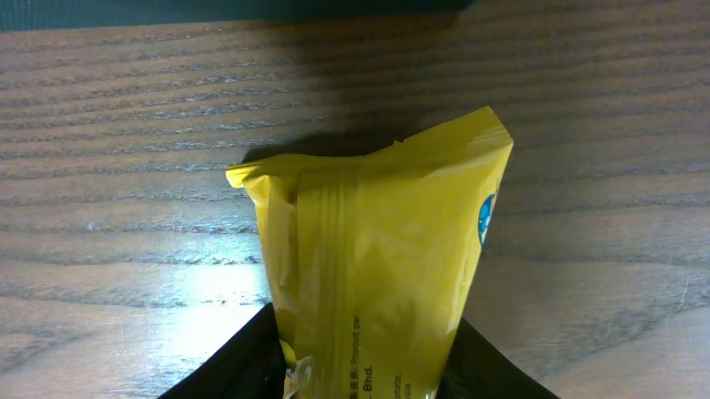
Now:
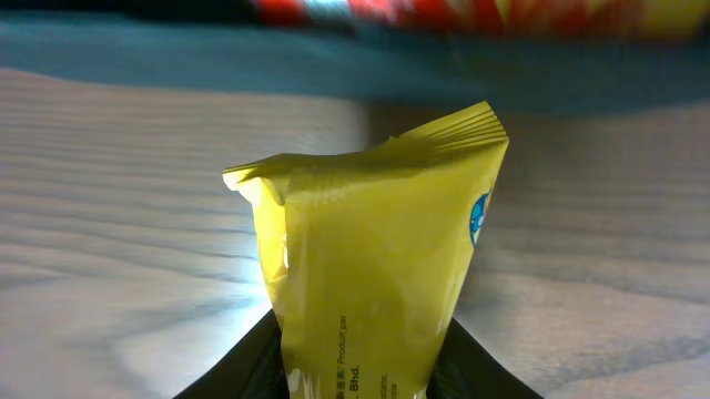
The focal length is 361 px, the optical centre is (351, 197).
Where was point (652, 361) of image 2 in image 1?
[590, 352]
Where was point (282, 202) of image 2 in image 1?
moved
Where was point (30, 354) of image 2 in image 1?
out of view
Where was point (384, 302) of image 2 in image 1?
moved
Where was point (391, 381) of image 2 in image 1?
moved
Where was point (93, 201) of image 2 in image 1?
out of view
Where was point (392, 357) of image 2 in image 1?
moved
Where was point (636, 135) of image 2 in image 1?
[522, 38]
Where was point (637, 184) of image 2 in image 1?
[534, 108]
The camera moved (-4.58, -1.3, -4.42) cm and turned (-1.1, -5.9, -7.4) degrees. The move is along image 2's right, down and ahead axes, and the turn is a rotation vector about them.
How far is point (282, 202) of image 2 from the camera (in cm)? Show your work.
Match in image 1: it moved, so can't triangulate
Depth: about 7.3 cm
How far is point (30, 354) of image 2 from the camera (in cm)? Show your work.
Match in image 1: out of view, so can't triangulate
Depth: about 17.9 cm
